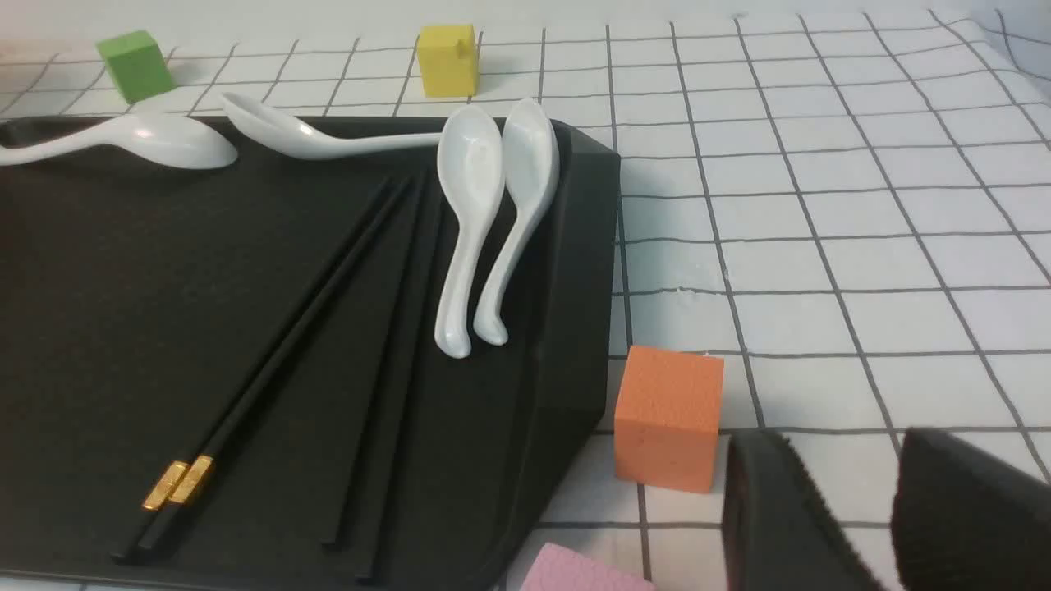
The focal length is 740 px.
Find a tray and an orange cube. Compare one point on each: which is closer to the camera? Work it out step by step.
Tray: pixel (122, 288), depth ~ 36.1 cm
Orange cube: pixel (666, 417), depth ~ 24.2 cm
Compare the depths: 24.2 < 36.1
Answer: orange cube
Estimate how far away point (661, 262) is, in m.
0.351
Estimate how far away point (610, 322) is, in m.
0.295
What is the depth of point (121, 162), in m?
0.444
